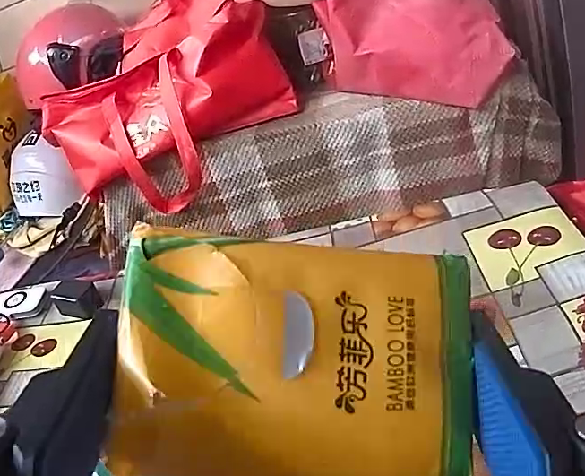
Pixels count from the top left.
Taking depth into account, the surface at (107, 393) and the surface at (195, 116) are 27.7 in apart.
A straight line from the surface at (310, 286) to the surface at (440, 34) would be 25.9 in long.
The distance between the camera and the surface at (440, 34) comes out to 26.4 in.
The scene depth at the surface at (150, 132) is 30.7 in.
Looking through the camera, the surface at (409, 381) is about 3.7 in away.
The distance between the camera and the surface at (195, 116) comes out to 29.9 in.
